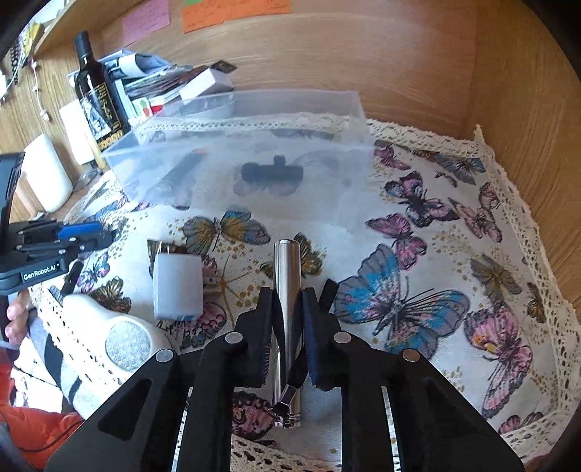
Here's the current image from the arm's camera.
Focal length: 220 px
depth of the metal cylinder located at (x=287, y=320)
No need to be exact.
The metal cylinder located at (x=287, y=320) is at a depth of 11 cm.
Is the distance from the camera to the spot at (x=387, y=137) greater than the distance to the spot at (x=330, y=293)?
Yes.
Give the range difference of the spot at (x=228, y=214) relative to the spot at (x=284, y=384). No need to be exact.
The depth of the spot at (x=228, y=214) exceeds that of the spot at (x=284, y=384) by 10 cm.
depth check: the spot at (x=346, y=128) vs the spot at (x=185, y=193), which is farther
Comparing the spot at (x=185, y=193) and the spot at (x=346, y=128), the more distant object is the spot at (x=346, y=128).
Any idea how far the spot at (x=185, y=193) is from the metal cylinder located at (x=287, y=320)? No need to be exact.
The spot at (x=185, y=193) and the metal cylinder located at (x=287, y=320) sit about 15 cm from each other.
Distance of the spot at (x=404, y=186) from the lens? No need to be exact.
From where the picture was taken, the spot at (x=404, y=186) is about 21 cm away.
